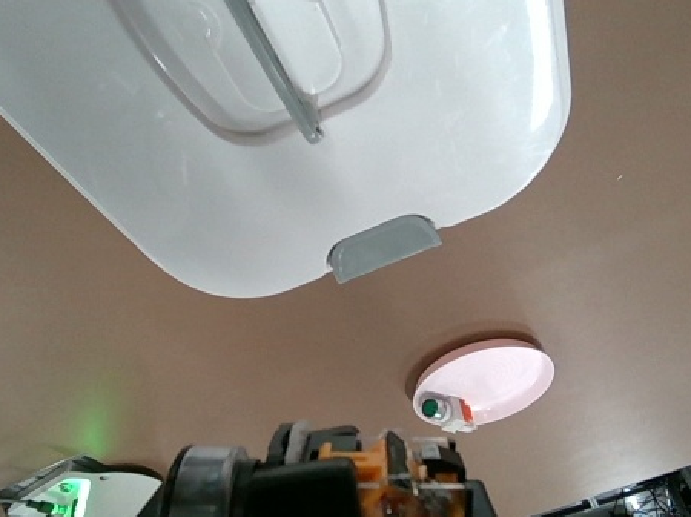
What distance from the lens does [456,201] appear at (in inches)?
12.66

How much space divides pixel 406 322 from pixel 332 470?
1.731ft

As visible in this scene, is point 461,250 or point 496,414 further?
point 496,414

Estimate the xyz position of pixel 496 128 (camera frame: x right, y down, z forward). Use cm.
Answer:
(7.4, -6.3, 29.2)

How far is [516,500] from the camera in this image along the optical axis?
1.09m

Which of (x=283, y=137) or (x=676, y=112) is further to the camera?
(x=676, y=112)

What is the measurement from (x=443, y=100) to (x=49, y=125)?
0.17 m

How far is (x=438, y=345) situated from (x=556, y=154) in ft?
0.88

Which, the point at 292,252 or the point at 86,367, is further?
the point at 86,367

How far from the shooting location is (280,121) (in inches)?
10.89

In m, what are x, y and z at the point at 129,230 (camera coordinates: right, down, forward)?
(-0.111, -0.014, 0.311)

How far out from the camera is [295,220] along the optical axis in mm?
316

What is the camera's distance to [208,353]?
2.091 ft

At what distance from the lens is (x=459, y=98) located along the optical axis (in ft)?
0.91

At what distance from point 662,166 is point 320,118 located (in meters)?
0.40

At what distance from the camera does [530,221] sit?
56.3 centimetres

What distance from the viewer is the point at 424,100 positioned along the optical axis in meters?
0.28

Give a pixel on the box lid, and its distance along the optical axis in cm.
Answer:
(246, 111), 27.1 cm
